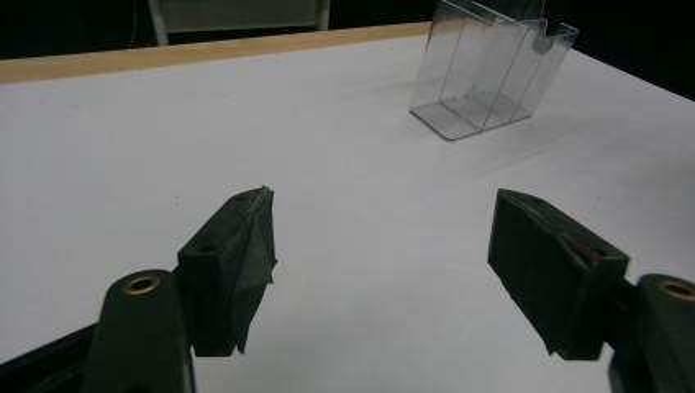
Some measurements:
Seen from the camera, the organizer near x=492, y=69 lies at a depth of 27.5 cm.
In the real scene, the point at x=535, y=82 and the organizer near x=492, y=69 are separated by 7.4 cm, point to point.
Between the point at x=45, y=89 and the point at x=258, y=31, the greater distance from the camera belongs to the point at x=258, y=31.
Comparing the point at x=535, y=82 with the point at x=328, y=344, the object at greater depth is the point at x=535, y=82.
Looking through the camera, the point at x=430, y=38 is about 29.1 cm away.
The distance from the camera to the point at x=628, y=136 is 36.3 cm.
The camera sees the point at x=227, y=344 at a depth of 7.0 cm.
